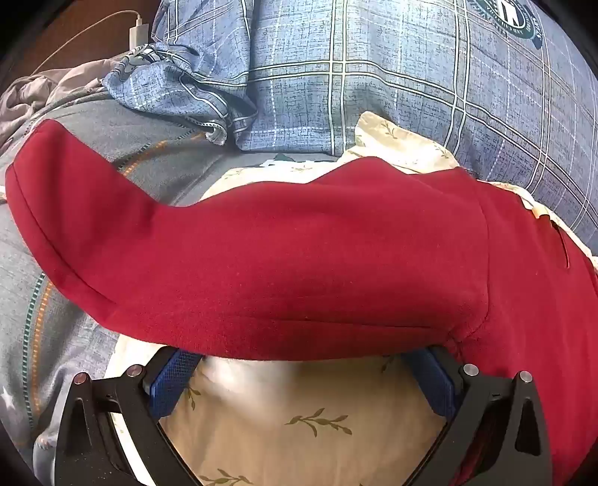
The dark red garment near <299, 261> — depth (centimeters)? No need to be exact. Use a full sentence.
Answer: The z-distance from the camera to the dark red garment near <299, 261> is 9 cm.
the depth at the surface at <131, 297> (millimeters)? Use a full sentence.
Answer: The surface at <131, 297> sits 95 mm from the camera.
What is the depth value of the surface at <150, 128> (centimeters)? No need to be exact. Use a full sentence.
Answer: The depth of the surface at <150, 128> is 21 cm.
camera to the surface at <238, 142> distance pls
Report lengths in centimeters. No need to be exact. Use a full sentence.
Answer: The distance between the lens and the surface at <238, 142> is 30 cm.
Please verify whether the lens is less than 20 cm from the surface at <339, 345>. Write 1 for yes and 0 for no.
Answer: 1
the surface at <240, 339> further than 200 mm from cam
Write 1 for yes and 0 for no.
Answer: 0
